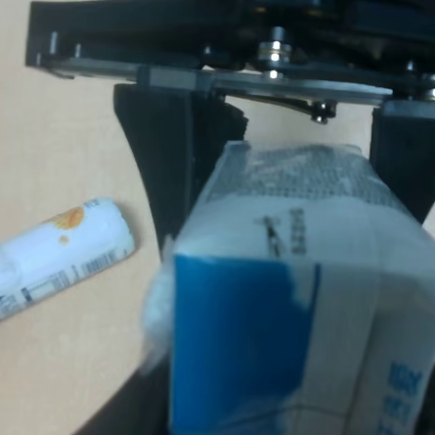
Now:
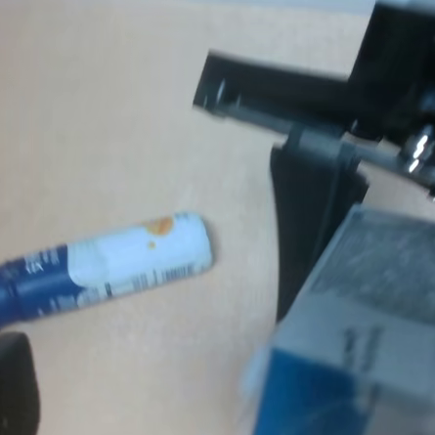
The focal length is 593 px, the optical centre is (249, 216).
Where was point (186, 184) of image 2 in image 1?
[94, 169]
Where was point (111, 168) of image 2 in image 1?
[11, 167]
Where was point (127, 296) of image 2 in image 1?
[50, 297]
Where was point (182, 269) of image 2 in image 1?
[103, 258]
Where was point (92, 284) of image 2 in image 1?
[7, 292]
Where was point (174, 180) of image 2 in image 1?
[81, 168]
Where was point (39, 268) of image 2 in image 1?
out of view
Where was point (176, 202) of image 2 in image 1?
[87, 191]
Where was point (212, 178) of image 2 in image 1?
[121, 158]
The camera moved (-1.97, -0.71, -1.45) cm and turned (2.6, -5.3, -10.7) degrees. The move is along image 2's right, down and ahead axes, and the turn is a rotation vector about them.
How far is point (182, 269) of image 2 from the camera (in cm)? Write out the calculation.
In image 1: (103, 258)
Lens distortion: small
Corrected for the turn = (103, 258) rotated by (-2.6, 5.3, 10.7) degrees = (152, 262)
Disparity in x = 152 - 182 = -30 px
Pixels from centre = 152 - 249 = -97 px
Depth = (focal length × move right - pixels from centre × move ahead) / disparity = (593 × (-1.97) - (-97) × (-1.45)) / (-30) = (-1168.21 - 140.65) / (-30) = -1308.86 / (-30) = 43.6 cm
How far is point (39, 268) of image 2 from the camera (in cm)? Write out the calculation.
In image 1: out of view, so can't triangulate
Depth ≈ 41.7 cm
